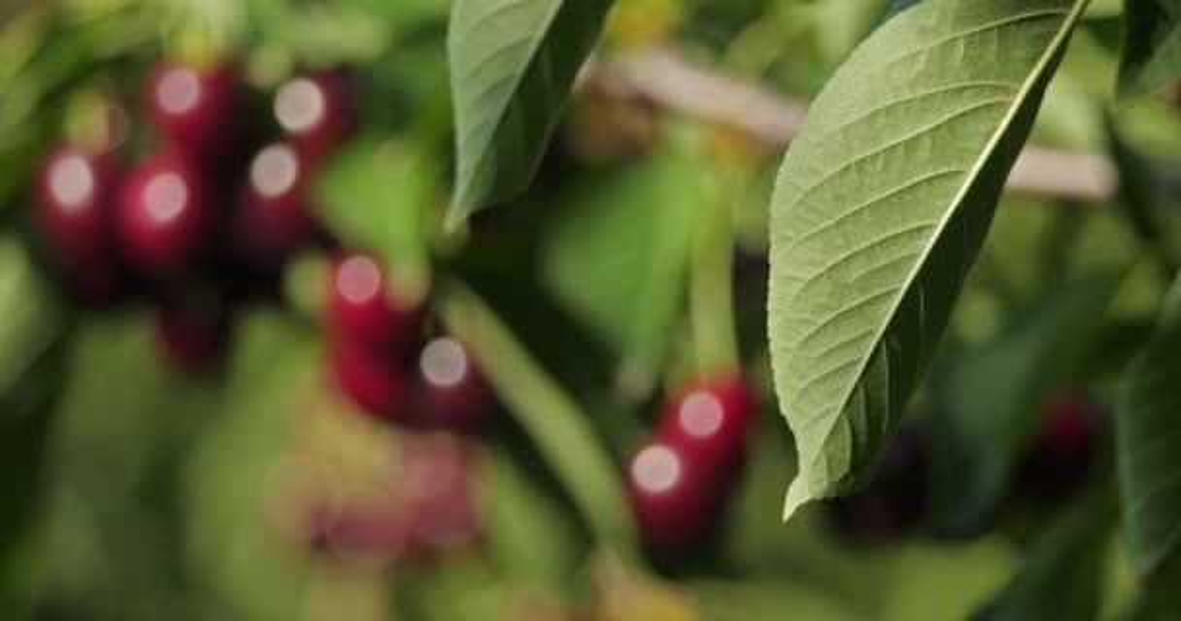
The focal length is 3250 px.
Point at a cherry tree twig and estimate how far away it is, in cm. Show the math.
Location: (789, 117)
Edge pixels: (583, 70), (1115, 187)
Size in pixels = √((1115 − 583)² + (187 − 70)²) = 545 px
Actual size ≈ 9.2 cm
Distance from the camera = focal length × actual size / size in pixels = 3250 × 9.2 / 545 = 54.9 cm
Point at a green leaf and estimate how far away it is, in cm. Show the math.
Location: (544, 416)
Edge pixels: (451, 288), (634, 548)
Size in pixels = √((634 − 451)² + (548 − 288)²) = 318 px
Actual size ≈ 5.4 cm
Distance from the camera = focal length × actual size / size in pixels = 3250 × 5.4 / 318 = 55.2 cm
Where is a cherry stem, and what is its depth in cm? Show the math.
Location: (713, 286)
Edge pixels: (713, 179), (713, 373)
Size in pixels = 373 − 179 = 194 px
Actual size ≈ 3.3 cm
Distance from the camera = focal length × actual size / size in pixels = 3250 × 3.3 / 194 = 55.3 cm
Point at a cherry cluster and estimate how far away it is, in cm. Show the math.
Location: (191, 202)
Edge pixels: (78, 299), (338, 78)
Size in pixels = √((338 − 78)² + (299 − 78)²) = 341 px
Actual size ≈ 6.0 cm
Distance from the camera = focal length × actual size / size in pixels = 3250 × 6.0 / 341 = 57.2 cm
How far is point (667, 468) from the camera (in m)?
0.537
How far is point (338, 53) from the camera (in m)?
0.578
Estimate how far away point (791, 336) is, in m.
0.327
